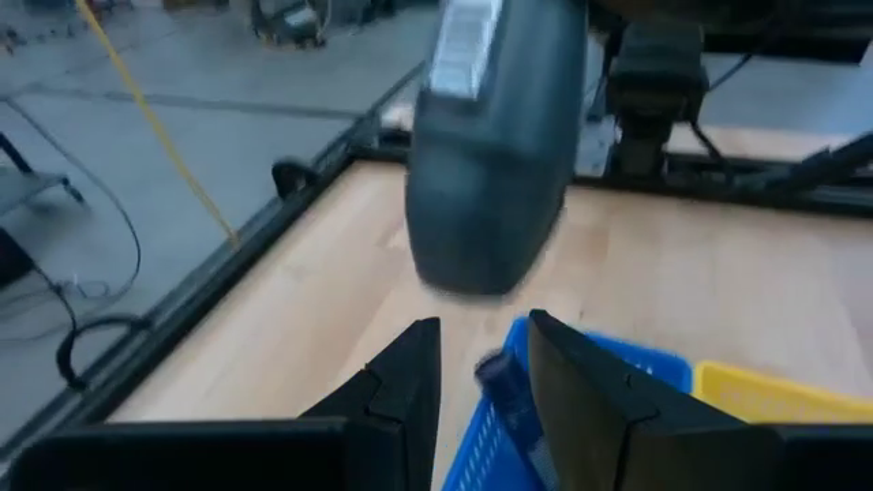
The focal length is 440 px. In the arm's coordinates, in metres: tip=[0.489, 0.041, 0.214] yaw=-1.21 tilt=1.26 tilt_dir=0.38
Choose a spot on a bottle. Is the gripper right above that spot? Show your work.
Bottle: pixel (486, 150)
Spot straight below the gripper: below the image
Error right in the image ≈ 0.004 m
Error up in the image ≈ 0.022 m
Image right, in the arm's axes = (cos(yaw), sin(yaw)) = (cos(-1.21), sin(-1.21)) = (0.353, -0.936)
Image up, in the arm's axes = (-sin(yaw), cos(yaw)) = (0.936, 0.353)
Move = error right · image right + error up · image up = 0.004 · (0.353, -0.936) + 0.022 · (0.936, 0.353) = (0.022, 0.004) m
Target = tip + move = (0.489, 0.041) + (0.022, 0.004) = (0.511, 0.045) m
Distance to move = √(0.022² + 0.004²) = 0.022 m
Lined up (within 0.02 m)? 0.022 ≥ 0.02, so no
